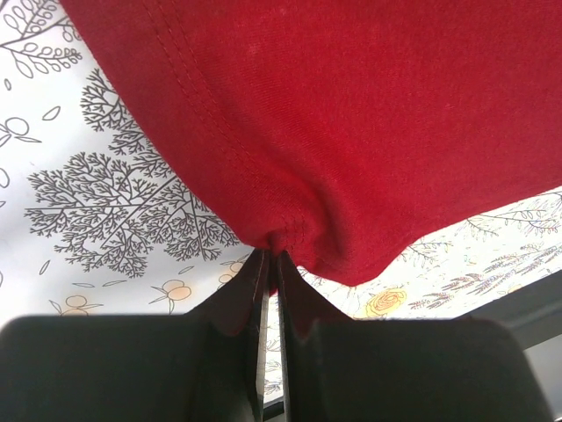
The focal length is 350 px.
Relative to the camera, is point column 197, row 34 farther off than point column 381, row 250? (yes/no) No
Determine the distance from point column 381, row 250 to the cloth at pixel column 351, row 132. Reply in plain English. Measured point to point, point column 381, row 250 and the cloth at pixel column 351, row 132 are 6.5 cm apart.
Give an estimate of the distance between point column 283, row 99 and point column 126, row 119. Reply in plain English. Point column 126, row 119 lies at a distance from point column 283, row 99 of about 4.9 cm.
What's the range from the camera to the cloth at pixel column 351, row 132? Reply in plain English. In camera coordinates, the cloth at pixel column 351, row 132 has a depth of 12.5 cm.
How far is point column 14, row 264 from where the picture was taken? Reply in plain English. The distance between the lens and point column 14, row 264 is 13.0 cm.
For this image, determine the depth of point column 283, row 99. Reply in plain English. Looking through the camera, point column 283, row 99 is about 11.0 cm away.
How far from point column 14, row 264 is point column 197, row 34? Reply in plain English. Measured point to point, point column 197, row 34 and point column 14, row 264 are 11.0 cm apart.
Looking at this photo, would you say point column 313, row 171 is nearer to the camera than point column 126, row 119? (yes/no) No
